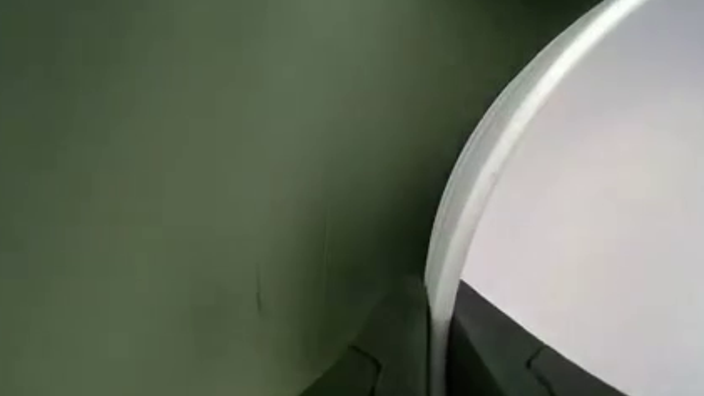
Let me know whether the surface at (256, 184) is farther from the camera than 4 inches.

yes

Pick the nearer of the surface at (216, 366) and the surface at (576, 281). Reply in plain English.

The surface at (576, 281), by the look of it.

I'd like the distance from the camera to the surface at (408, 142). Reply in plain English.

That's 8.8 inches.

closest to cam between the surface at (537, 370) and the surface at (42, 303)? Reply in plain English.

The surface at (537, 370) is nearer.

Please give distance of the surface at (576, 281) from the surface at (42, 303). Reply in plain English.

Approximately 7.6 inches.

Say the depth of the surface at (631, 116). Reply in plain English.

Roughly 4.5 inches from the viewpoint.

